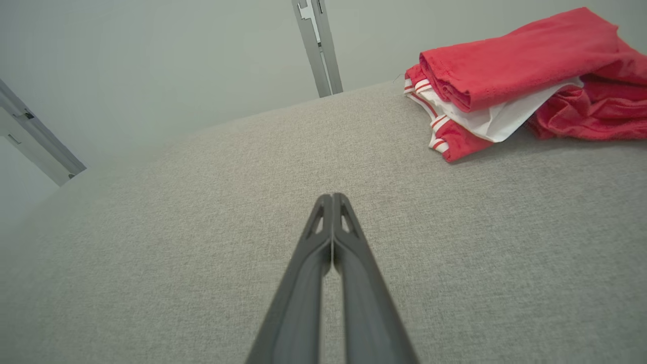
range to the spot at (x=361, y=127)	31.9 centimeters
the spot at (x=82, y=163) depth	94.5 centimeters
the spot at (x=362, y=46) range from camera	68.1 centimeters
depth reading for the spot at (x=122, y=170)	44.5 centimeters
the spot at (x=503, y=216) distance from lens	18.3 centimeters
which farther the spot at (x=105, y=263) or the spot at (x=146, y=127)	The spot at (x=146, y=127)
